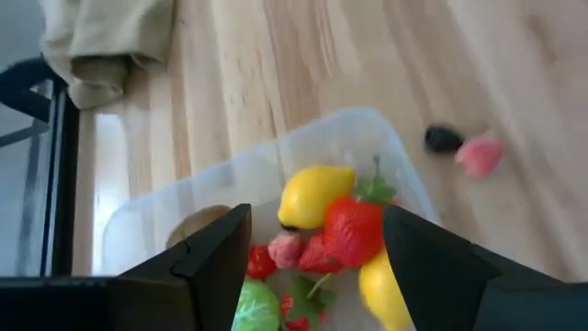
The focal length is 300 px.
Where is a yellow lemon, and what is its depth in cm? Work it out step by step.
Position in the image: (313, 195)
Edges: (285, 225), (336, 167)
Size in pixels = √((336 - 285)² + (225 - 167)²) = 77 px
Physical size ≈ 5.4 cm
Distance = focal length · physical size / size in pixels = 300 · 5.4 / 77 = 21.0 cm
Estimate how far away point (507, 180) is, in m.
0.20
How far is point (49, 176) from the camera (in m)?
0.31
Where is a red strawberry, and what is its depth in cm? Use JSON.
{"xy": [354, 229], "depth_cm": 18.4}
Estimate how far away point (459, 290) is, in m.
0.07
